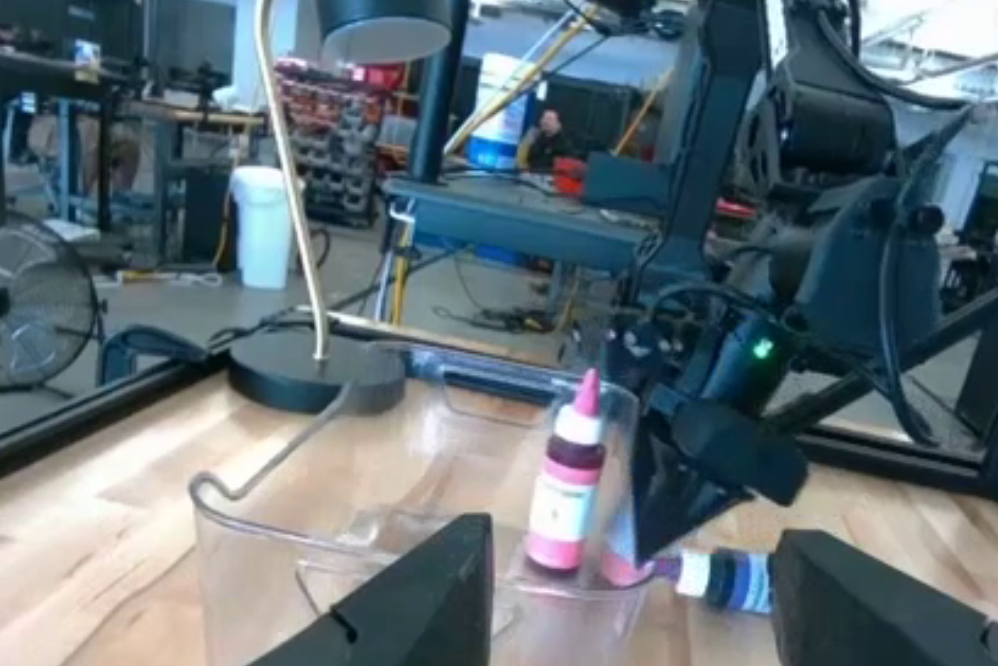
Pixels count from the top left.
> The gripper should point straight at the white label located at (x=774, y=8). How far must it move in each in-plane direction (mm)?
100 mm to the right, then 118 mm up
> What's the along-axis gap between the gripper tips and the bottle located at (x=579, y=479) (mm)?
about 205 mm
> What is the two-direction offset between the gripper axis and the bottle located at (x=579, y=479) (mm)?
6 mm to the left, then 82 mm down
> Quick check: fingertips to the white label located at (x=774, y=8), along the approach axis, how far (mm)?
about 376 mm
